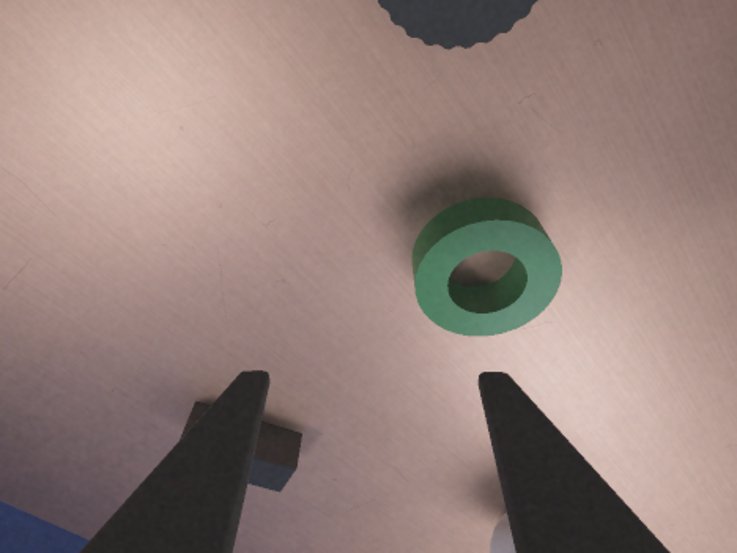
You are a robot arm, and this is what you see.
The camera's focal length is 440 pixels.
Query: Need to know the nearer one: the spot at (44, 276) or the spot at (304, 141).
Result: the spot at (304, 141)
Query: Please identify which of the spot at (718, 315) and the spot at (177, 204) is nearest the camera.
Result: the spot at (177, 204)
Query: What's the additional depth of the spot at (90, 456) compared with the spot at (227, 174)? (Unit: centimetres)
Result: 11.9 cm
